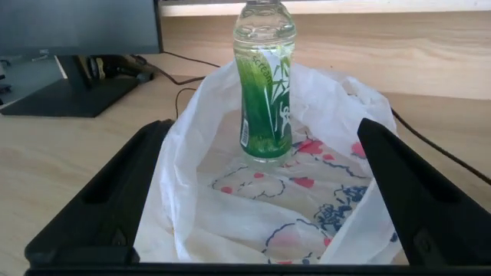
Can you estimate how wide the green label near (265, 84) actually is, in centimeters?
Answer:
approximately 5.2 cm
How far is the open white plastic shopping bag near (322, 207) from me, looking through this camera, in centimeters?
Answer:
approximately 26.8 cm
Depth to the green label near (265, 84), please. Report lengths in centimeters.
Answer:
approximately 26.3 cm
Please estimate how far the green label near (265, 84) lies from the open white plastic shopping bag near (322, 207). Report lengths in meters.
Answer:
approximately 0.142 m
